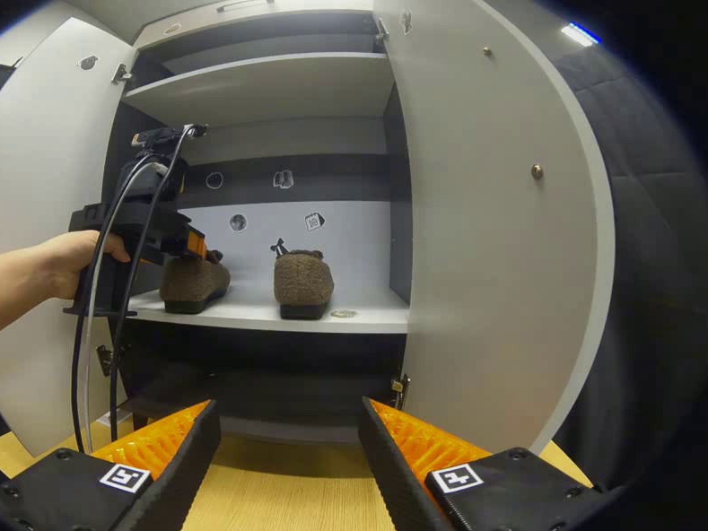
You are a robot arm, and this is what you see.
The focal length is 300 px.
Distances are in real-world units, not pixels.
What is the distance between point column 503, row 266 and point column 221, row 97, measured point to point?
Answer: 0.564 m.
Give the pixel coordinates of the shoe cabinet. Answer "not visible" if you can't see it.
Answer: column 272, row 82
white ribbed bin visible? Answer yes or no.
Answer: No.
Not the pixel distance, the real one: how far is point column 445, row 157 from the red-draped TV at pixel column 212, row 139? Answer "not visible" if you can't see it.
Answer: not visible
